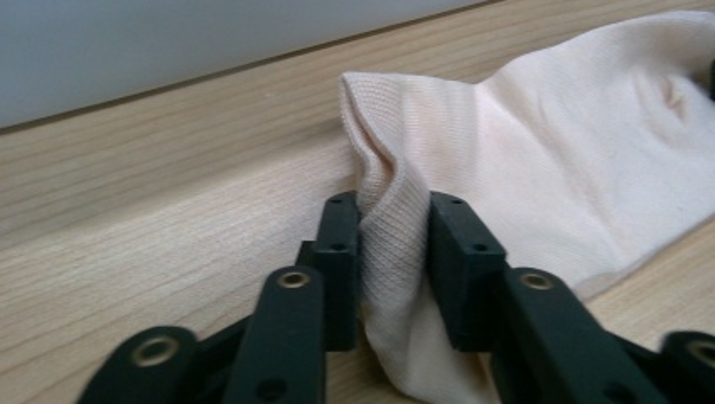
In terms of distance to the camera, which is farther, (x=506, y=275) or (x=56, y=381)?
(x=56, y=381)

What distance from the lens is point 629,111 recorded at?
5.14 inches

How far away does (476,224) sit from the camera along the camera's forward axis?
0.08m

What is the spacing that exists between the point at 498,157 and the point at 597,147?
0.107 ft

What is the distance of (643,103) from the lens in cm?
13.5

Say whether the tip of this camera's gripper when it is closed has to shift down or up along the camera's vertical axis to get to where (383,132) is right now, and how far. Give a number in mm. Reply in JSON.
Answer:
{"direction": "up", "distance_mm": 26}

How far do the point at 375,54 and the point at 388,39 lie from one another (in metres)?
0.01

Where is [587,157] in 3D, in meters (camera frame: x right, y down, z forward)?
(0.068, -0.014, 0.108)

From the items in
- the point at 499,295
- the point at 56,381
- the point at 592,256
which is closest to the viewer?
the point at 499,295

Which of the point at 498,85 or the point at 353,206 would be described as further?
the point at 498,85

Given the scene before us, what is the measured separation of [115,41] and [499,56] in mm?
143

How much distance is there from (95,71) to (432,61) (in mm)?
121

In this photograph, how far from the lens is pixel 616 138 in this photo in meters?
0.12

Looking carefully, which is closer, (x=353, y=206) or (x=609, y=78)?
(x=353, y=206)

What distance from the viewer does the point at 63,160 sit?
0.394 feet

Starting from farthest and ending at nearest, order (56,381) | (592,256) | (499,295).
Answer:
(592,256) → (56,381) → (499,295)

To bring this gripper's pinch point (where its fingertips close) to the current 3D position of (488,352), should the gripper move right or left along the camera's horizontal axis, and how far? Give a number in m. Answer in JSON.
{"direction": "right", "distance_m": 0.018}

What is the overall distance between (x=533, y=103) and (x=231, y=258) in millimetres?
104

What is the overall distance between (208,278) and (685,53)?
0.20 meters

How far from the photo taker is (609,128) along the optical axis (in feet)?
0.40

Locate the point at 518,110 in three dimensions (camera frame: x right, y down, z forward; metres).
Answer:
(0.051, -0.029, 0.115)

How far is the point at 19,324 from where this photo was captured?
9.8cm

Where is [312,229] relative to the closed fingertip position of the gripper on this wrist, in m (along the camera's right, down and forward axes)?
(-0.024, 0.001, 0.002)

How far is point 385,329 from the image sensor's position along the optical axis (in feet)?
0.27

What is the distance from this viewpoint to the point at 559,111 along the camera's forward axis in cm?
11.4

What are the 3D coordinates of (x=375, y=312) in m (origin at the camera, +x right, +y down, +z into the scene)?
(0.004, 0.025, 0.084)

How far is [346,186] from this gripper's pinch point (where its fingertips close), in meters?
0.02
